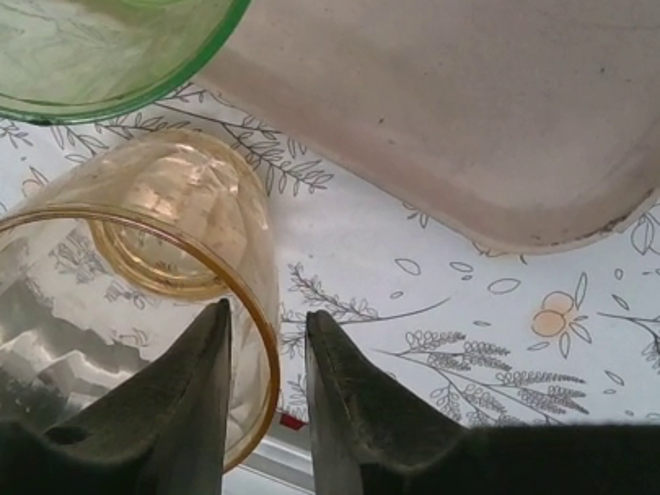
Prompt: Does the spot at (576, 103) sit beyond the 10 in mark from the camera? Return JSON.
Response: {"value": false}

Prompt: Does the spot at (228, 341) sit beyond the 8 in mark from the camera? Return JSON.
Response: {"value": false}

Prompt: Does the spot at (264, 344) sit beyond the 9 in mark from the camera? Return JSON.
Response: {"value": false}

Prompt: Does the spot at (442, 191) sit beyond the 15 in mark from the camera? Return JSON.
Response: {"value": false}

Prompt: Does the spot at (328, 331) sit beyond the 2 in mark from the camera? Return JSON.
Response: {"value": true}

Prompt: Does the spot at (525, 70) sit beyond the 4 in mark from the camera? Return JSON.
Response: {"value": true}

